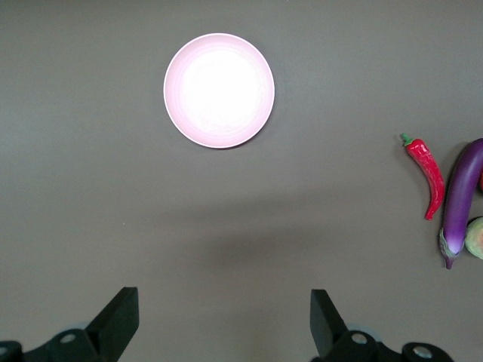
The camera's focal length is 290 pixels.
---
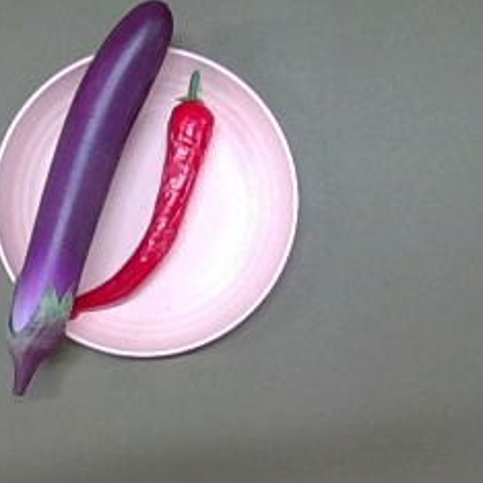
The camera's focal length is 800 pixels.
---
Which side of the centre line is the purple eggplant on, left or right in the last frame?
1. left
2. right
1
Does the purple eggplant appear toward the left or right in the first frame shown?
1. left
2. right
2
